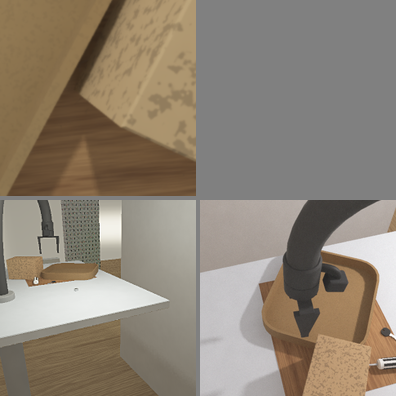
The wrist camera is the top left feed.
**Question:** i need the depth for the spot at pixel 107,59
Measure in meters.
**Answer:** 0.158

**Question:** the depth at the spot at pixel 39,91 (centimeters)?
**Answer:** 19.1

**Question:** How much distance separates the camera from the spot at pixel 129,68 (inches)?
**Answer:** 4.9

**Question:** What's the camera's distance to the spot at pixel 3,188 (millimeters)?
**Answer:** 165

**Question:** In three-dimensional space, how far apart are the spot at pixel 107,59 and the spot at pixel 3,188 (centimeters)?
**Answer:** 7.7

